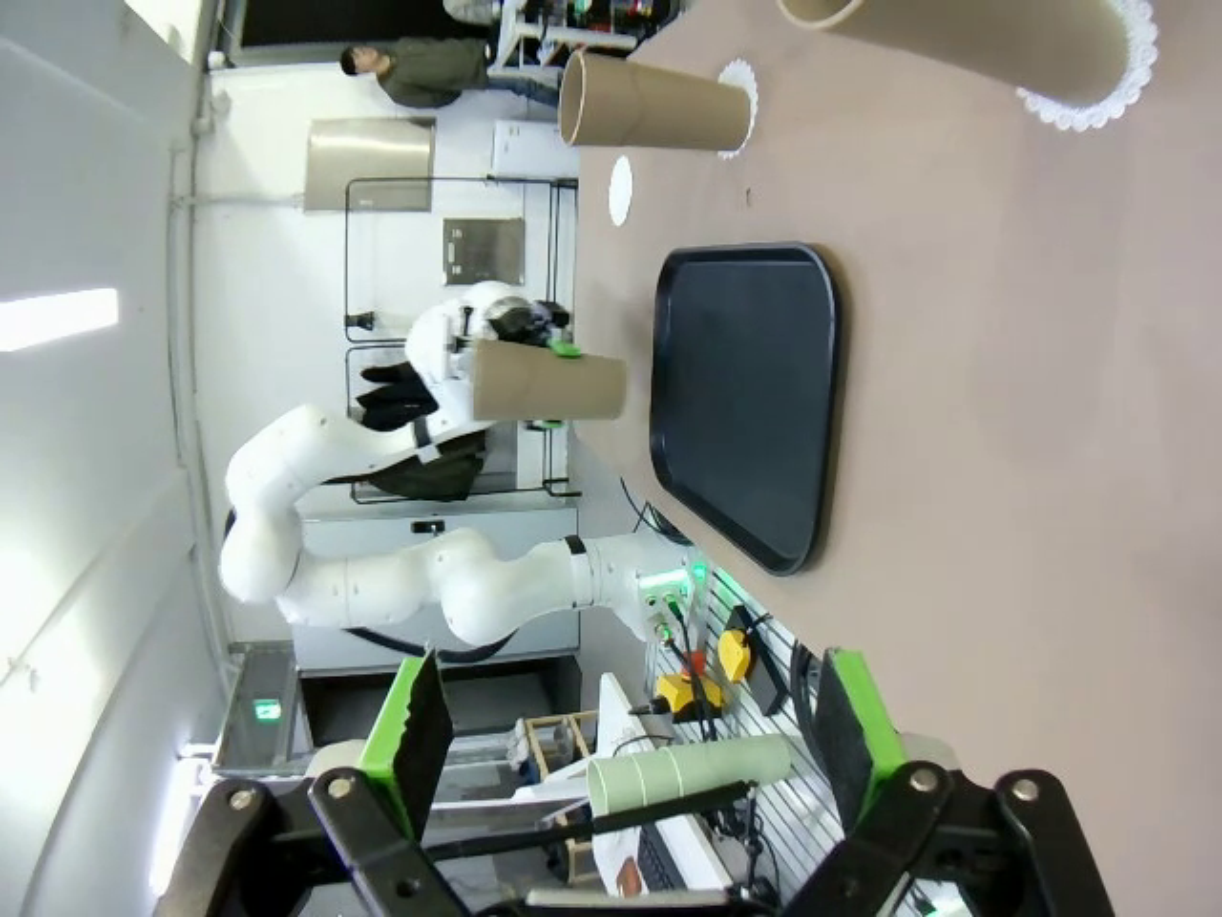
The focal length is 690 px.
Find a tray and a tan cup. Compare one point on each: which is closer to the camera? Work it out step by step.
Tray: at (745, 386), depth ≈ 60.2 cm
Tan cup: at (617, 104), depth ≈ 50.3 cm
Depths: 50.3 < 60.2
Closer: tan cup
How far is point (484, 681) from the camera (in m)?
5.485
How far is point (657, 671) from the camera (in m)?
1.260
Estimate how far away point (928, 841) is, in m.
0.090
